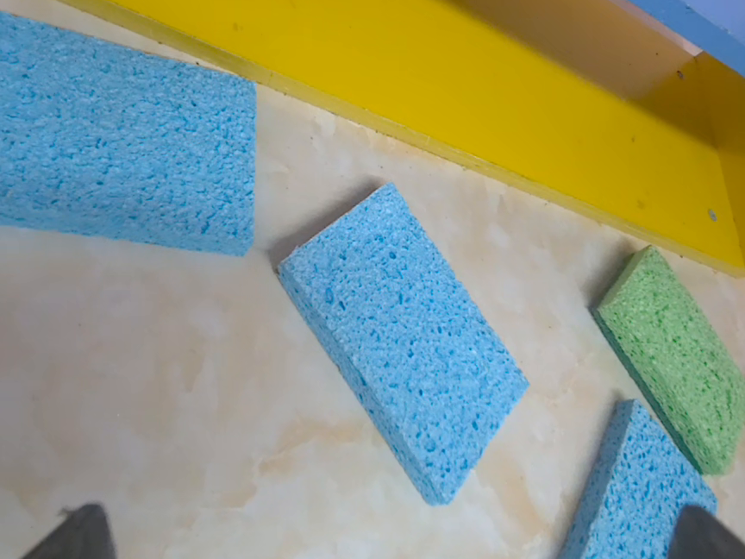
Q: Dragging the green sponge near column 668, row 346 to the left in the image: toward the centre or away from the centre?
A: toward the centre
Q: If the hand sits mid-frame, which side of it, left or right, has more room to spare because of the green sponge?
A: left
